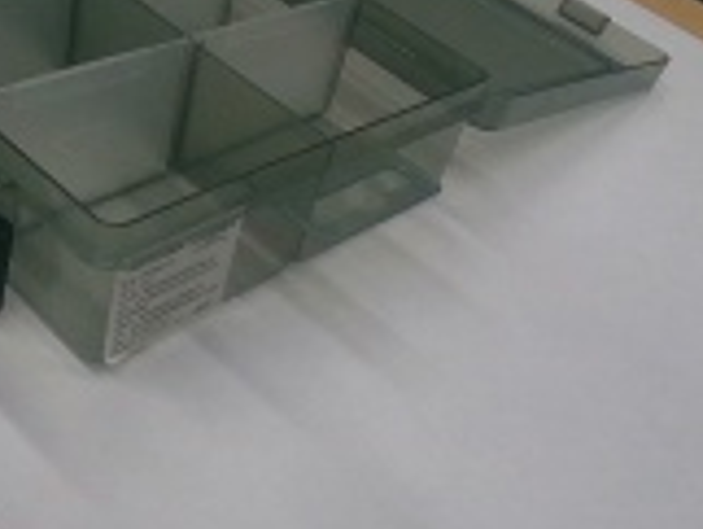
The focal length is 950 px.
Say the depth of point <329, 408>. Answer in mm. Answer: 214 millimeters
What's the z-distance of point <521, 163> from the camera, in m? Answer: 0.316 meters
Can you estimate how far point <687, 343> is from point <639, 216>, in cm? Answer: 5.6 centimeters
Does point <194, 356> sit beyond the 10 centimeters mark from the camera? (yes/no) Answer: yes
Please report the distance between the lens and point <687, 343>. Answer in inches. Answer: 10.6 inches
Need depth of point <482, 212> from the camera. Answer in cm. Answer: 28.9 centimeters
